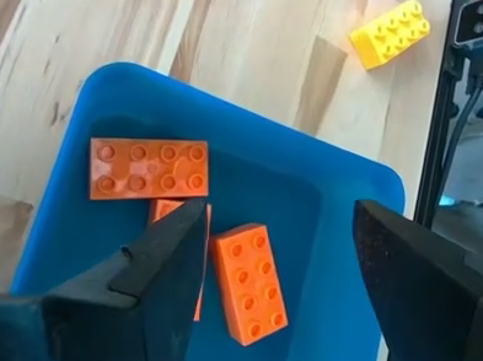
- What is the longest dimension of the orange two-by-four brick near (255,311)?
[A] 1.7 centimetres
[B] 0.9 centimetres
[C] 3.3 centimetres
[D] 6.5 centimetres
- [D] 6.5 centimetres
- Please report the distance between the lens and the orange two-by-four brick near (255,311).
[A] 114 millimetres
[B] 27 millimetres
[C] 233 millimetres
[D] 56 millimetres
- [C] 233 millimetres
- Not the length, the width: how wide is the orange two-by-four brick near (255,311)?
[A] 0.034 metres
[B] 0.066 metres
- [A] 0.034 metres
